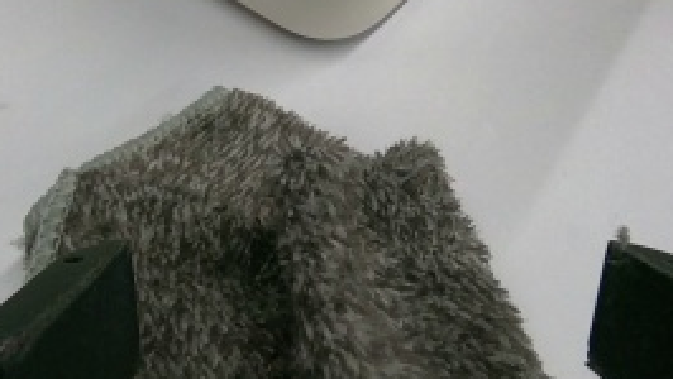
whether the spot at (264,160) is farther from the viewer than the shaggy grey cloth at (312,334)
Write 1 for yes and 0 for no. 1
The spot at (216,127) is how far from the camera? 0.184 metres
How far do you reckon the spot at (264,160) is from the shaggy grey cloth at (312,334)? 0.091 metres
how far away is the spot at (370,31) from the camera in this shot 0.250 metres
Please tell me the depth of the spot at (423,342) as seen from the camera. 0.126 metres
Checking: how far is the spot at (287,6) from my camera right now? 0.228 metres
Which sits further from the lens, the spot at (532,205) or the spot at (456,301)? the spot at (532,205)
